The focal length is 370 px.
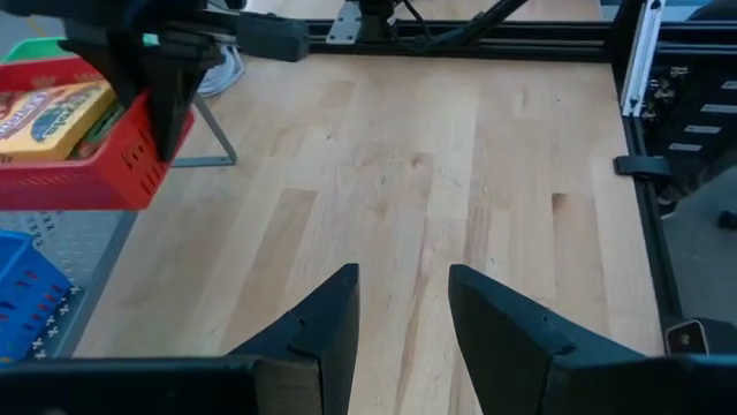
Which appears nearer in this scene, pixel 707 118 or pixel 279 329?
pixel 279 329

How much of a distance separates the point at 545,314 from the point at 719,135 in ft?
2.44

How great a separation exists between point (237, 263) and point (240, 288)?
33 mm

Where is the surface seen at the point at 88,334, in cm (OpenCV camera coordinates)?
(-31.1, 13.6, 40.4)

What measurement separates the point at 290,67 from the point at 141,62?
1.436ft

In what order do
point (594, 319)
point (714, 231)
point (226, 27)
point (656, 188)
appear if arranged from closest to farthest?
point (226, 27)
point (594, 319)
point (656, 188)
point (714, 231)

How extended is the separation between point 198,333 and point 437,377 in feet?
0.81

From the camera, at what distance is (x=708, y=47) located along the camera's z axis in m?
0.51

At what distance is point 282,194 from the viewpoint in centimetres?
48.1

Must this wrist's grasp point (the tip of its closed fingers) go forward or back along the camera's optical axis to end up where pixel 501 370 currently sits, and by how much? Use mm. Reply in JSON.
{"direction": "back", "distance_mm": 35}

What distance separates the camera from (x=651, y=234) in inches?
15.44

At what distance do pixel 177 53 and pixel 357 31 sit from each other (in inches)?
18.49

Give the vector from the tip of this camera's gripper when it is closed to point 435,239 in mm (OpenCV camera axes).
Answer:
(62, 12, 311)

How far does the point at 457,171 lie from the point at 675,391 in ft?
1.46

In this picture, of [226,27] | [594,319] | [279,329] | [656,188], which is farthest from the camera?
[656,188]

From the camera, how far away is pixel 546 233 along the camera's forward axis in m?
0.41

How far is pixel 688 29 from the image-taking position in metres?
0.52

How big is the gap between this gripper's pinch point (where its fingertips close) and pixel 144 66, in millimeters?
206

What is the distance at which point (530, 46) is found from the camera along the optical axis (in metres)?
0.56

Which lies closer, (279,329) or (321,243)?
(279,329)

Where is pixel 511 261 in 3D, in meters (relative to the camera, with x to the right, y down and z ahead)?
(0.149, 0.053, 0.394)

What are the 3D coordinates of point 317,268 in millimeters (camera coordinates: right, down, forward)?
(-61, 63, 417)

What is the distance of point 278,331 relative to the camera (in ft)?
0.22

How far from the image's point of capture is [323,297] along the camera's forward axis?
0.08 meters

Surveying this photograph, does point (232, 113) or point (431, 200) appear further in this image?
point (232, 113)

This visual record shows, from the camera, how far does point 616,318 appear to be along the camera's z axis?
350 mm

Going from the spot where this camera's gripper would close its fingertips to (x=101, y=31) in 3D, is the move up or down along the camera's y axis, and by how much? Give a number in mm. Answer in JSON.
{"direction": "up", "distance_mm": 117}
